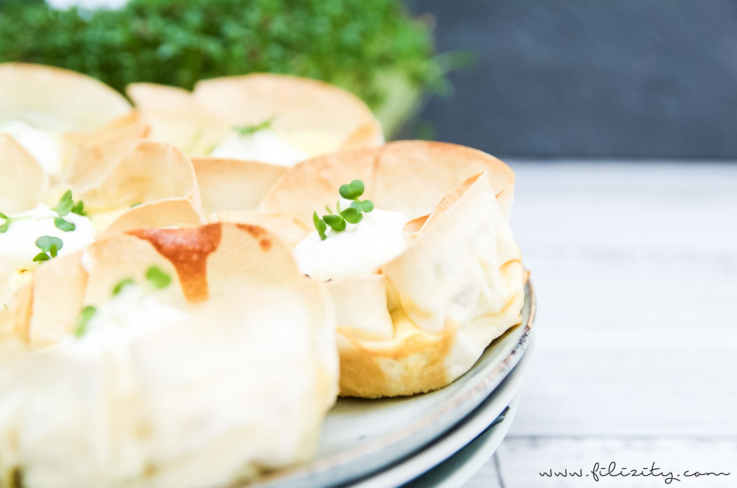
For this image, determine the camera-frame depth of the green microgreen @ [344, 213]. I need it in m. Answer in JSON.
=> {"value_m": 0.278}
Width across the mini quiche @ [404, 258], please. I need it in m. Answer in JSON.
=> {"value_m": 0.071}
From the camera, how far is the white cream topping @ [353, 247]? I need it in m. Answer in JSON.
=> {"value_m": 0.272}
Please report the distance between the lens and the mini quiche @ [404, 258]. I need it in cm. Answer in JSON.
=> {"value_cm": 25.6}
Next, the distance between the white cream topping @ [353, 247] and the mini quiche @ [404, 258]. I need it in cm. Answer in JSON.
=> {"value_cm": 2.2}
